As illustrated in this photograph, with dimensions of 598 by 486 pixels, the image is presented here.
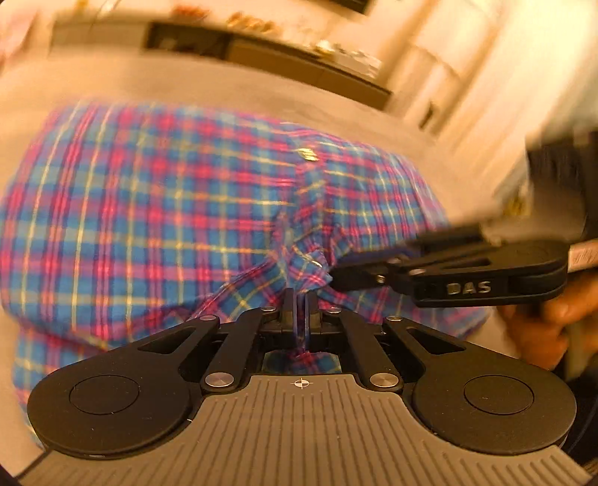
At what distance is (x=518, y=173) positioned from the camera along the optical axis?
1.295m

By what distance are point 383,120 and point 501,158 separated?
1.298 m

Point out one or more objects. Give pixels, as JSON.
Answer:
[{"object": "grey table", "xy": [209, 82]}, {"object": "bed", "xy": [157, 82]}, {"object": "plaid shirt", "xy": [157, 209]}]

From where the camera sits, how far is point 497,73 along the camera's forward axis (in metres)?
1.308

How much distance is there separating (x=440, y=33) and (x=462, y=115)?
0.637 meters

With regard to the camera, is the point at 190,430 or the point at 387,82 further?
the point at 387,82

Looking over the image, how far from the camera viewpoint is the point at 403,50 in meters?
1.748

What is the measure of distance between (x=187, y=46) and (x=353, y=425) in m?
1.951

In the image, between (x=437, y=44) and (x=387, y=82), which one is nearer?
(x=437, y=44)

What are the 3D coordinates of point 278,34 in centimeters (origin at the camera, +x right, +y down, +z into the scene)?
(-16.7, -137.9, 149.7)

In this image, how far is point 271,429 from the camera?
47mm

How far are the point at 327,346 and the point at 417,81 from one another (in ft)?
6.801

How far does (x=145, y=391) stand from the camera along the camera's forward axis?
0.171 ft

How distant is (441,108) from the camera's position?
175.2 centimetres

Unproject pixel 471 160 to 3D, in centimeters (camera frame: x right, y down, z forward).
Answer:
(116.9, -54.8, 161.8)

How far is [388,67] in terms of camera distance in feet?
6.082

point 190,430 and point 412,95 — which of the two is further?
point 412,95

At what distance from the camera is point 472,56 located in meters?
1.409
